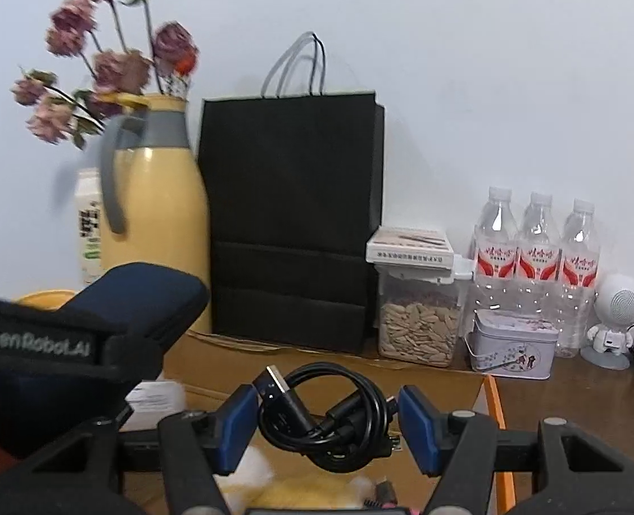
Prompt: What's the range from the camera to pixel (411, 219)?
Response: roughly 603 millimeters

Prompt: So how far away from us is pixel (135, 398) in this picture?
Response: roughly 303 millimeters

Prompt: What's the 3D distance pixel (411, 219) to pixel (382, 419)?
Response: roughly 496 millimeters

